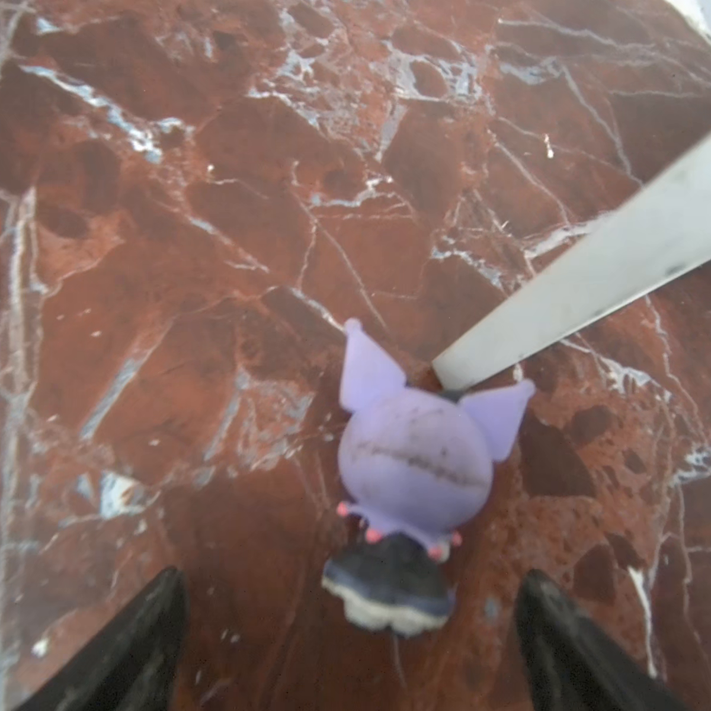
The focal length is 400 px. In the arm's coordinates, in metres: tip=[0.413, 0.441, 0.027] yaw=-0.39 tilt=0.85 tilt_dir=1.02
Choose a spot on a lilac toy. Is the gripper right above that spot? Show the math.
Lilac toy: pixel (422, 445)
Where the gripper would land: (342, 587)
Offset right in the image ≈ 0.016 m
Offset up in the image ≈ 0.028 m
Image right, in the arm's axes = (cos(yaw), sin(yaw)) = (cos(-0.39), sin(-0.39)) = (0.925, -0.380)
Image up, in the arm's axes = (-sin(yaw), cos(yaw)) = (0.380, 0.925)
Move = offset right × image right + offset up × image up = 0.016 × (0.925, -0.380) + 0.028 × (0.380, 0.925) = (0.025, 0.020) m
Target = tip + move = (0.413, 0.441) + (0.025, 0.020) = (0.438, 0.461) m
Distance to move = √(0.025² + 0.020²) = 0.032 m
Lined up (within 0.02 m)? 0.032 ≥ 0.02, so no
